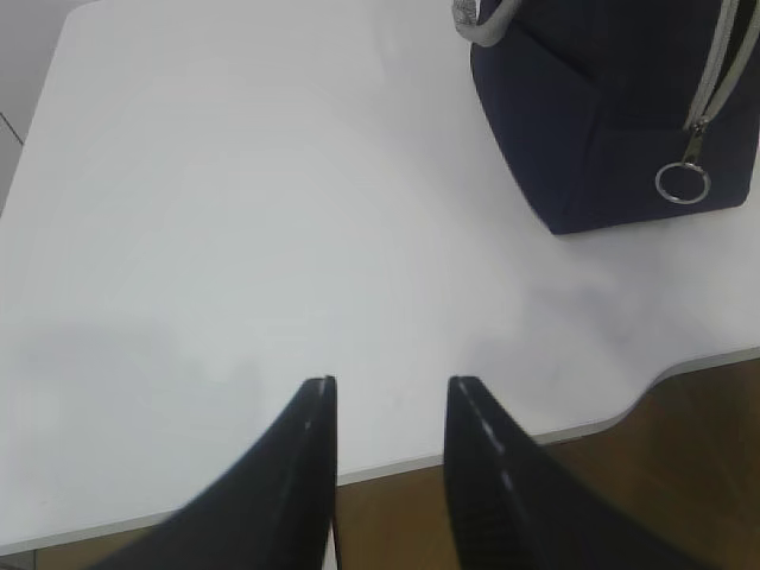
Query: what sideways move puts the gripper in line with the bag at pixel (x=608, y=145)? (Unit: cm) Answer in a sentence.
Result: Laterally, the bag at pixel (x=608, y=145) lies away from the gripper tips by 12.9 cm right.
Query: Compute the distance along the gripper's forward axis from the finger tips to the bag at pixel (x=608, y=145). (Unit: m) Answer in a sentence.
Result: Projected onto the approach axis, the distance from the fingertips to the bag at pixel (x=608, y=145) comes to 0.244 m.
